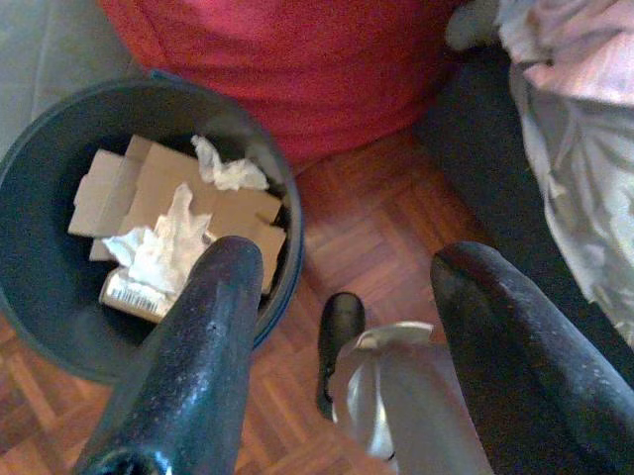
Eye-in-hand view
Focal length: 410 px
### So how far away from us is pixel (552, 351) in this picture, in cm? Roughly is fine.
6 centimeters.

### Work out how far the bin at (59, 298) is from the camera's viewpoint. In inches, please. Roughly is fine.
16 inches.

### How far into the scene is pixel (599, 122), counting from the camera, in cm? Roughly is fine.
34 centimeters.

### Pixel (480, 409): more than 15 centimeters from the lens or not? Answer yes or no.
No.

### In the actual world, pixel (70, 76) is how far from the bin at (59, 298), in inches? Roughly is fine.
10 inches.

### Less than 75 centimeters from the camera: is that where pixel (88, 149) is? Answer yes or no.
Yes.

